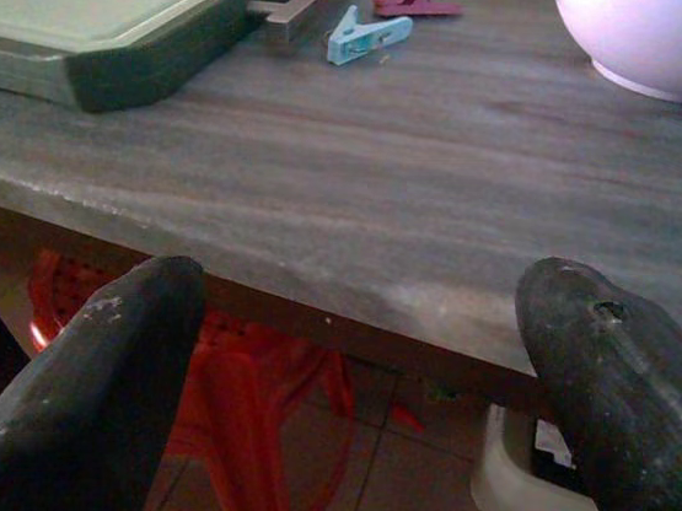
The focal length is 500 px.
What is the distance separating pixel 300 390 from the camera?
0.476 metres

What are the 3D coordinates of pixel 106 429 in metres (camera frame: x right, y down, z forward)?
(-0.029, 0.022, 0.061)

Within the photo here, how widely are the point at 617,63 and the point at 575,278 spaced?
0.559 ft

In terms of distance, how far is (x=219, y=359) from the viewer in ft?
1.318

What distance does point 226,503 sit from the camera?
1.717 feet

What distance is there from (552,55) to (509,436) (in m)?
0.541

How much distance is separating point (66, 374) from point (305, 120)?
15.0 centimetres

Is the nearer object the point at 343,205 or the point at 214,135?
the point at 343,205

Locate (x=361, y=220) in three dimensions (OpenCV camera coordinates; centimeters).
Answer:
(0.6, -1.1, 15.4)

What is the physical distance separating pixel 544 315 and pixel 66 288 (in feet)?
1.501

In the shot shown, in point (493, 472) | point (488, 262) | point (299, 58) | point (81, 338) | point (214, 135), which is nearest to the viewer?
point (81, 338)

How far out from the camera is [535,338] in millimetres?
94

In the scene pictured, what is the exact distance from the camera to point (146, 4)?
217mm

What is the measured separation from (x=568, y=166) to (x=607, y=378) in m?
0.125

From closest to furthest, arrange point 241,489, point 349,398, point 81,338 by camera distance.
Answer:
point 81,338 < point 241,489 < point 349,398

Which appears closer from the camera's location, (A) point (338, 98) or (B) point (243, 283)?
(B) point (243, 283)

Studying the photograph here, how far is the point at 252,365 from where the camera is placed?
0.410 metres

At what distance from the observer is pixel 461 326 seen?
132 millimetres

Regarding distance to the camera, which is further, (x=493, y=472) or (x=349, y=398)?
(x=349, y=398)

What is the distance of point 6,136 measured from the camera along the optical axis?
17.8 cm

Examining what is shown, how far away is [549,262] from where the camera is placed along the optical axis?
0.327 ft

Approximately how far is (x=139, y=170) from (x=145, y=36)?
2.44 inches

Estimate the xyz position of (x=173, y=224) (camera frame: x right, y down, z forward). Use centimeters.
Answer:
(-5.1, -0.9, 15.1)
